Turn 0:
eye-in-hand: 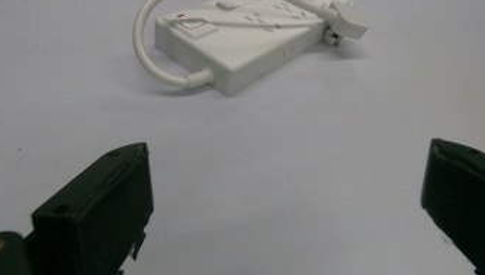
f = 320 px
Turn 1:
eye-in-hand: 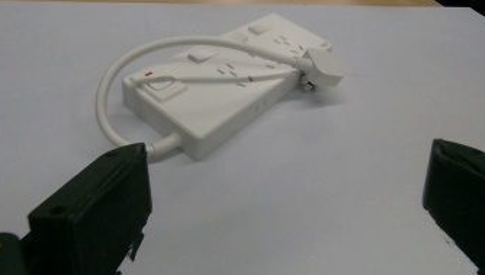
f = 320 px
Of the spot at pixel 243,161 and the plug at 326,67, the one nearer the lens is the spot at pixel 243,161.
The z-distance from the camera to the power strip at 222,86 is 26.3 centimetres.
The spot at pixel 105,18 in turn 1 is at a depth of 35.0 centimetres.
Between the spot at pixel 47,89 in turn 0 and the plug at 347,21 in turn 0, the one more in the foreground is the spot at pixel 47,89 in turn 0.
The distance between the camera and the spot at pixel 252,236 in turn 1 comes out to 20.3 centimetres.
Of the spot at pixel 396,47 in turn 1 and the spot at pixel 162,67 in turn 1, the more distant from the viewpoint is the spot at pixel 396,47 in turn 1.
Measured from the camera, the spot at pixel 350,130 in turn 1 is 29.3 centimetres away.
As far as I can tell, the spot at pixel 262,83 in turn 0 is 26.2 centimetres from the camera.
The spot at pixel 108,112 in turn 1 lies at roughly 25.6 centimetres from the camera.
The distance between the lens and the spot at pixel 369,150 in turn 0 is 22.8 centimetres.
